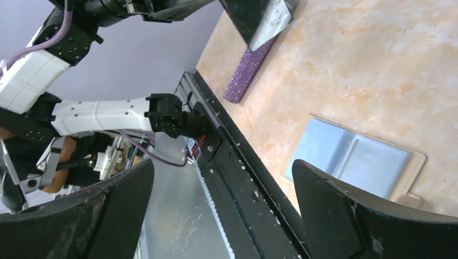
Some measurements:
<question>Is the target, the card holder at (351, 162), left or right of where the fingers are?</question>
<answer>right</answer>
<question>What is the projected distance from the fingertips to the card holder at (351, 162) along the approach direction?</question>
<answer>7.3 centimeters</answer>
